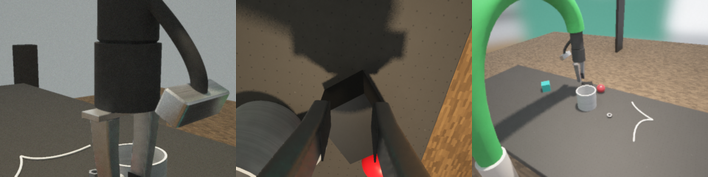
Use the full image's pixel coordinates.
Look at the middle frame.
Prompt: Find the distance between the block at <352, 116> and the camera. Use inches.
Response: 6.0 inches

Prompt: Tell me the distance from the camera to the mug at <247, 139>. Use inches.
Response: 6.2 inches

Prompt: which of the surface at <469, 42> and the surface at <441, 58> does the camera see from farther away
Response: the surface at <469, 42>

Prompt: i need the depth for the surface at <257, 125>
Use inches.
Response: 6.9 inches

